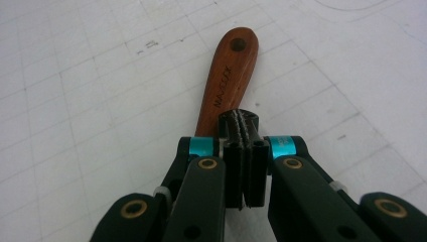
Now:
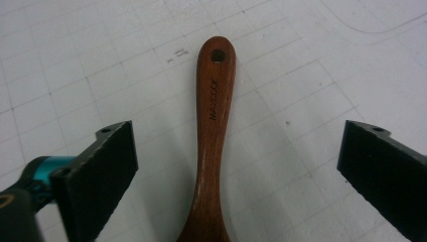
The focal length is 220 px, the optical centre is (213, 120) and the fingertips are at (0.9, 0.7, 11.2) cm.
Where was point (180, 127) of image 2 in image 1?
[143, 114]
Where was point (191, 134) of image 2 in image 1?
[154, 120]
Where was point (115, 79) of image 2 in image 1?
[86, 72]
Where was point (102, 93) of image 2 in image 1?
[72, 85]
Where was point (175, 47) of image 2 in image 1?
[146, 40]
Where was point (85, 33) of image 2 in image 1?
[65, 35]
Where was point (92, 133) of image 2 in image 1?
[56, 123]
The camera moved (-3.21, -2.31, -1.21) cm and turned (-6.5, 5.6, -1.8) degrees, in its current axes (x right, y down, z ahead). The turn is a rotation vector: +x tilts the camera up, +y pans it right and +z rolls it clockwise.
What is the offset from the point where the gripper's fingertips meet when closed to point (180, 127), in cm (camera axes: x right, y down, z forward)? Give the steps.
Match in image 1: (143, 114)
Lens distortion: small
With the camera's turn undone = (143, 114) rotated by (6.5, -5.6, 1.8) degrees = (118, 85)
Parallax in x = 118 - 180 = -62 px
Pixels from centre = 118 - 213 = -95 px
Depth = (focal length * move right - pixels from centre * move ahead) / parallax = (220 * (-3.21) - (-95) * (-1.21)) / (-62) = (-706.2 - 114.95) / (-62) = -821.15 / (-62) = 13.2 cm
Right of the camera = (x - centre x) * depth / focal length = (180 - 213) * 13.2 / 220 = -2.0 cm
Down from the camera = (y - centre y) * depth / focal length = (127 - 120) * 13.2 / 220 = 0.4 cm
From the fingertips = (right, down, depth) - fingertips = (-2.0, 0.4, 13.2) - (0.9, 0.7, 11.2) = (-2.9, -0.3, 2.0) cm
Between the fingers? no
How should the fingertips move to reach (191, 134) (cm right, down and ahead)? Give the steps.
Match in image 1: (154, 120)
Lens distortion: small
With the camera's turn undone = (154, 120) rotated by (6.5, -5.6, 1.8) degrees = (130, 92)
Parallax in x = 130 - 191 = -61 px
Pixels from centre = 130 - 213 = -83 px
Depth = (focal length * move right - pixels from centre * move ahead) / parallax = (220 * (-3.21) - (-83) * (-1.21)) / (-61) = (-706.2 - 100.43) / (-61) = -806.63 / (-61) = 13.2 cm
Right of the camera = (x - centre x) * depth / focal length = (191 - 213) * 13.2 / 220 = -1.3 cm
Down from the camera = (y - centre y) * depth / focal length = (134 - 120) * 13.2 / 220 = 0.8 cm
From the fingertips = (right, down, depth) - fingertips = (-1.3, 0.8, 13.2) - (0.9, 0.7, 11.2) = (-2.2, 0.1, 2.0) cm
Between the fingers? no
